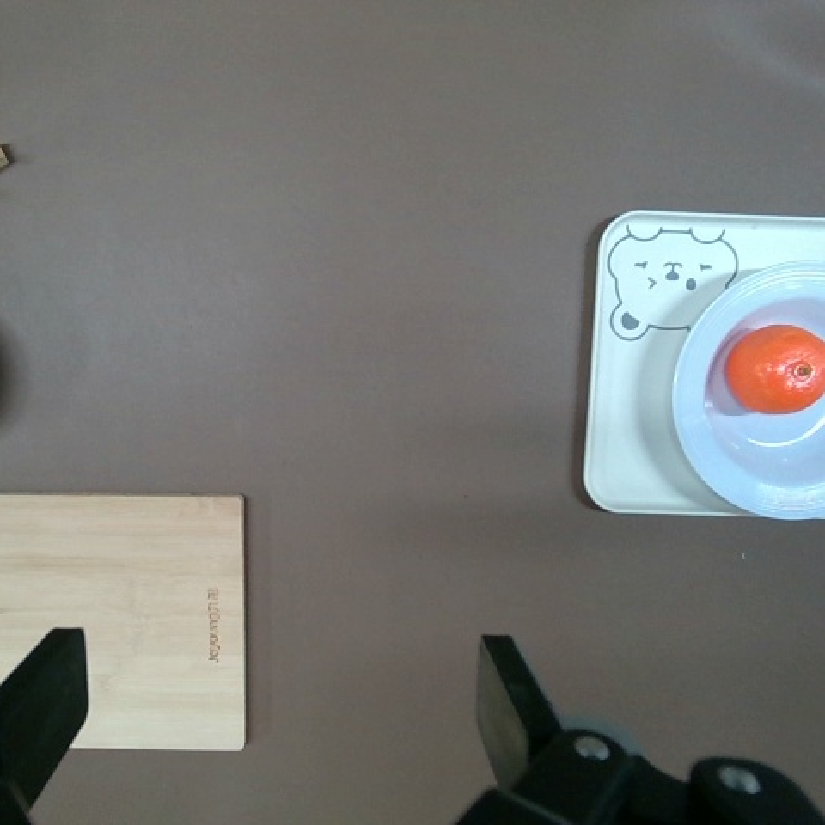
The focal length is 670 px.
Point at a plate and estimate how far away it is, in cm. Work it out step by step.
Position in the image: (798, 464)
Edges: (770, 268), (770, 516)
Size in pixels = 516 - 268 = 248 px
Actual size ≈ 22.0 cm
Depth = focal length × actual size / size in pixels = 670 × 22.0 / 248 = 59.4 cm
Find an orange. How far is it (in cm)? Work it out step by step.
Position in the image: (779, 368)
Edges: (778, 325), (778, 413)
Size in pixels = 413 - 325 = 88 px
Actual size ≈ 7.4 cm
Depth = focal length × actual size / size in pixels = 670 × 7.4 / 88 = 56.3 cm
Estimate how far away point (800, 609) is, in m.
0.609
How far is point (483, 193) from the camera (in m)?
0.583
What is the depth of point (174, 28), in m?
0.570
